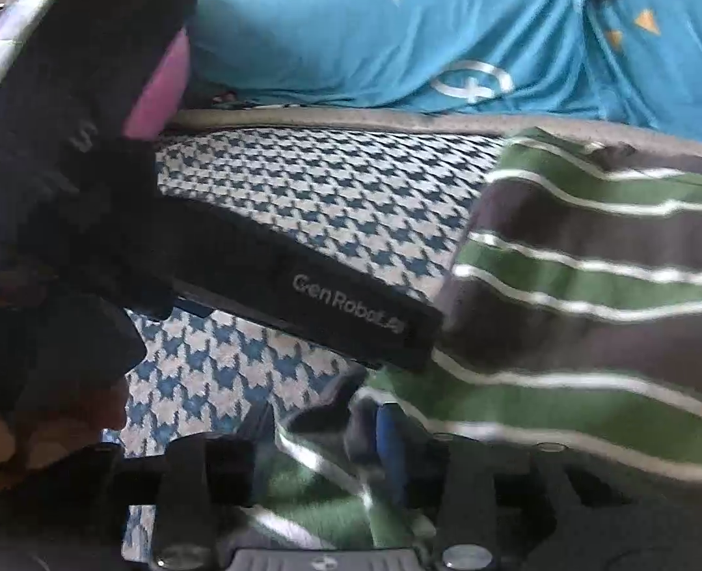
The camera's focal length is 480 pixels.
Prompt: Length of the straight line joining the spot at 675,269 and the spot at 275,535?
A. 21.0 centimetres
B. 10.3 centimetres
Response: A

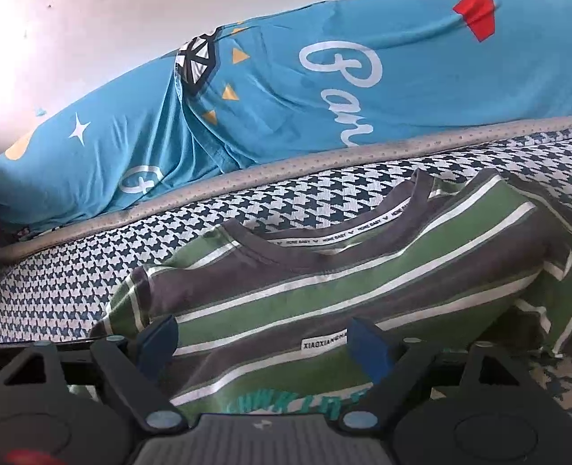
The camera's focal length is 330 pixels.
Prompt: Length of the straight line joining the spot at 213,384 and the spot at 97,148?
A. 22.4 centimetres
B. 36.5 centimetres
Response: B

